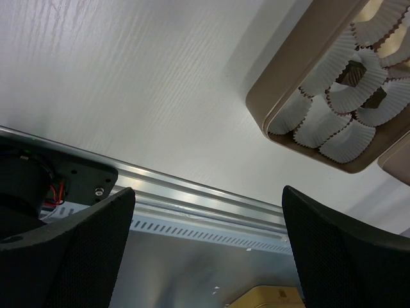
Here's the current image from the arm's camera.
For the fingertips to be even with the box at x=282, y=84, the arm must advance 13 centimetres.
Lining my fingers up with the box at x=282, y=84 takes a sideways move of 7 centimetres to the right.
